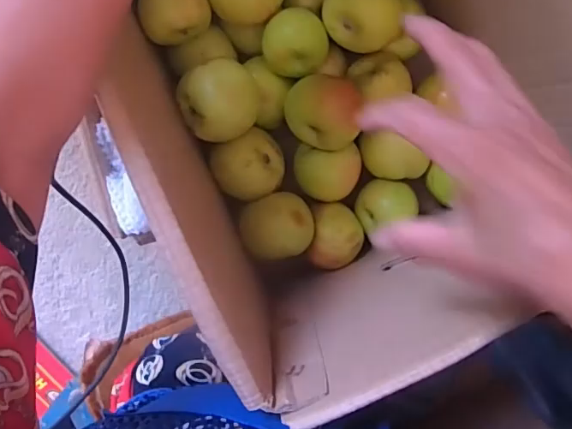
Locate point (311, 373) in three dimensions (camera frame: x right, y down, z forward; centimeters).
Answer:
(1.6, 9.9, 31.7)

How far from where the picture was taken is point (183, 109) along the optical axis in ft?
1.323

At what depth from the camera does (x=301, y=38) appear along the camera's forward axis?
1.315ft

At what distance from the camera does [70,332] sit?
0.777 metres

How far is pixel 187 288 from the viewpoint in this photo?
0.271 meters

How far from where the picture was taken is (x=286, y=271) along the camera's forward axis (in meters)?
0.518

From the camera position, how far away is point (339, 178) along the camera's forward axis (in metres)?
0.452

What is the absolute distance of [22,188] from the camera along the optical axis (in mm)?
224

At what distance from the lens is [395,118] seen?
0.232 metres

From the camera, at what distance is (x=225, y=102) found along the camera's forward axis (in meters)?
0.392
